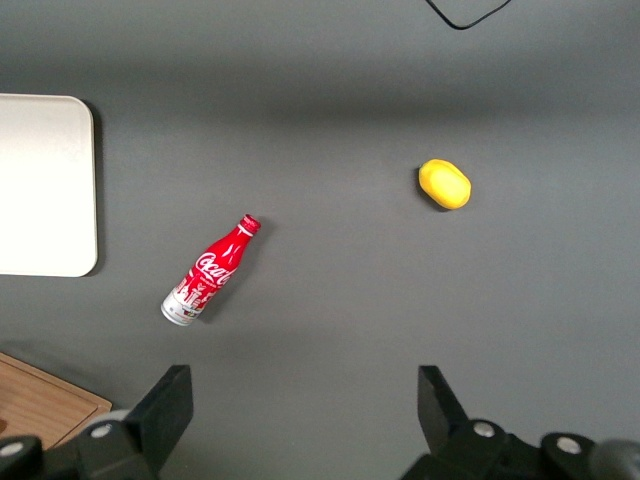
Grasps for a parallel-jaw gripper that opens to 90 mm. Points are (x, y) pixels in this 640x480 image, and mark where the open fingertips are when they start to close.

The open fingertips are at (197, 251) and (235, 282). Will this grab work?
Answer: Yes

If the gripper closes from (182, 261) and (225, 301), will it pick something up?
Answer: Yes

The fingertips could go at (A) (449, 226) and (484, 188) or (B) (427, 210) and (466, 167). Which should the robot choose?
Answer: B

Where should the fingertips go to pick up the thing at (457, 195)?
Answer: [[424, 202], [460, 166]]

